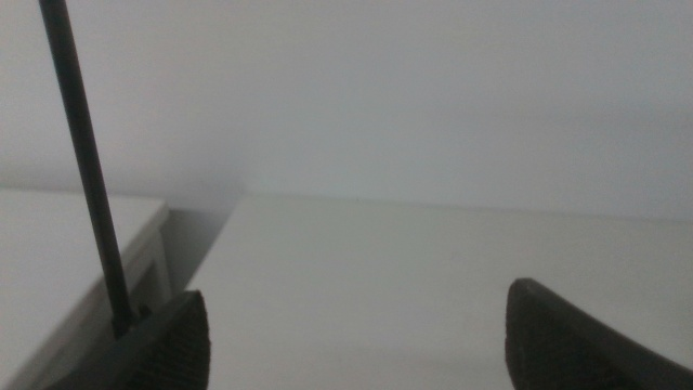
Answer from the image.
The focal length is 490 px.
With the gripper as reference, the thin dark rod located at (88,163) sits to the left.
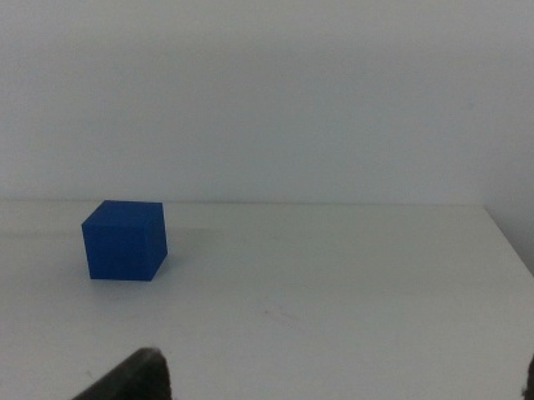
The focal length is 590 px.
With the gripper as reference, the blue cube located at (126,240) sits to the left.
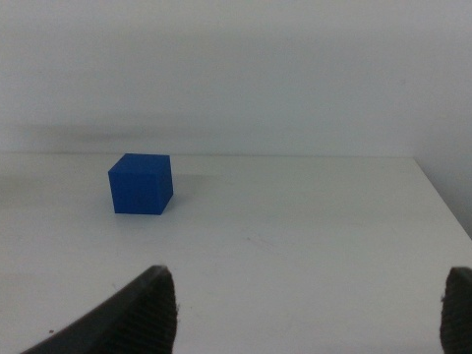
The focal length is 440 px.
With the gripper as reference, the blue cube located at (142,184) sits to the left.
